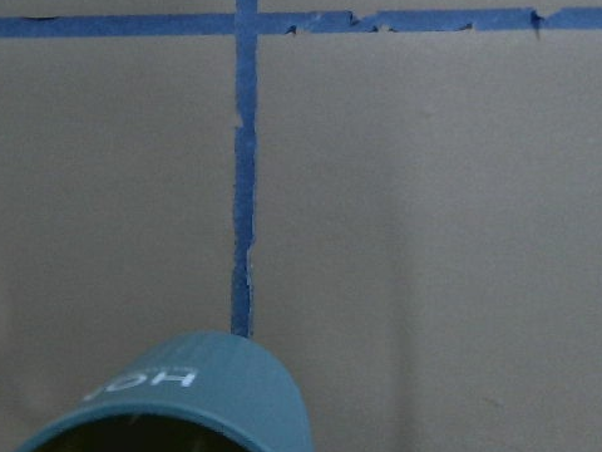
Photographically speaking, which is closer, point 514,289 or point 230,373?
point 230,373

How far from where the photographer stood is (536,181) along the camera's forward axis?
255 millimetres

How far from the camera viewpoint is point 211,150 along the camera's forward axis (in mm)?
255

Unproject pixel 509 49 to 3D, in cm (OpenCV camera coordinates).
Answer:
(9.1, -7.7, 25.7)

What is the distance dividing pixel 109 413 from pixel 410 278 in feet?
0.500

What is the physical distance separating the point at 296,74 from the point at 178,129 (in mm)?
58

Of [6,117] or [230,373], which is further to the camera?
[6,117]

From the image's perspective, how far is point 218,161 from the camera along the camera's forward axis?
0.255 meters

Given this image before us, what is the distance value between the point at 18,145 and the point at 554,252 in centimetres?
24.1

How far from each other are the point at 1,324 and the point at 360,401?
0.529 feet

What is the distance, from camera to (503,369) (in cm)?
25.2

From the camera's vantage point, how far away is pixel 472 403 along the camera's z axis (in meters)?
0.252

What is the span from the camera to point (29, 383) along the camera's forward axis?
0.251 m

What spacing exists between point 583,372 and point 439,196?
95 mm

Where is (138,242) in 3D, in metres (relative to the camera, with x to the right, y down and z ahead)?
(-0.072, 0.008, 0.253)

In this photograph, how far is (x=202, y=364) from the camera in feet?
0.536

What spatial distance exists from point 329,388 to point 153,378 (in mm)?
116

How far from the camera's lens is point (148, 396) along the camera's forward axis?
0.136 metres

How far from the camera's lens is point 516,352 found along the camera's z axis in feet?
0.828

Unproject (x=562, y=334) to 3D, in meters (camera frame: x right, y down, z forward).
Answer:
(0.110, 0.046, 0.253)
